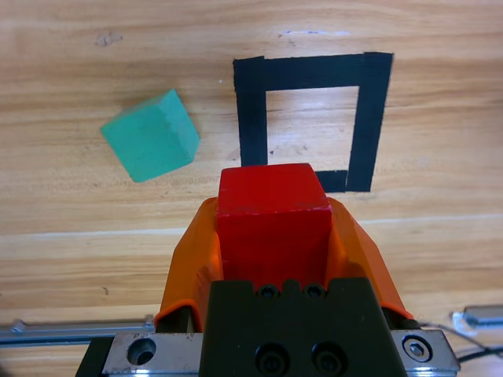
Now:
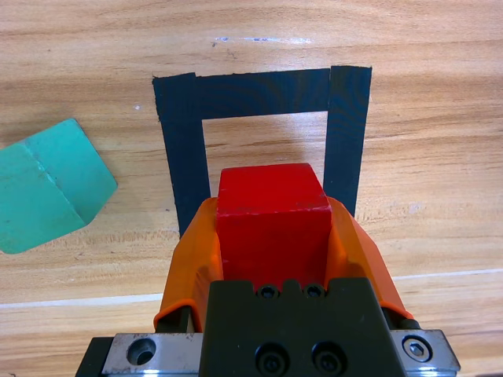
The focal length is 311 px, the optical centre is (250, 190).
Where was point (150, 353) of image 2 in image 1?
on the gripper
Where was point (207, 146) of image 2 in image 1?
[268, 111]
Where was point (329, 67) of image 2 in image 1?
[362, 53]
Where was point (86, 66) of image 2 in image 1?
[187, 50]
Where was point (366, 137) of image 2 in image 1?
[387, 106]
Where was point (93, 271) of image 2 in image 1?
[174, 207]
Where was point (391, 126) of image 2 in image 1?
[406, 98]
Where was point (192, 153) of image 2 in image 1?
[256, 116]
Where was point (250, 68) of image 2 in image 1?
[304, 53]
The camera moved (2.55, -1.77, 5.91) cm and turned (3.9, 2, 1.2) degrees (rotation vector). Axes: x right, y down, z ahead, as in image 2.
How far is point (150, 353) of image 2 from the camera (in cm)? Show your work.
In image 1: it moves with the camera, so can't triangulate
Depth by eye ≈ 7.7 cm
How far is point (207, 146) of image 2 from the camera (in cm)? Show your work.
In image 1: (268, 111)
Lens distortion: small
With the camera's turn undone = (268, 111) rotated by (-3.9, -2, -1.2) degrees = (256, 133)
Disparity in x = 256 - 207 = 49 px
Pixels from centre = 256 - 250 = 6 px
Depth = (focal length * move right - pixels from centre * move ahead) / disparity = (311 * 2.55 - 6 * 5.91) / 49 = (793.05 - 35.46) / 49 = 757.59 / 49 = 15.5 cm
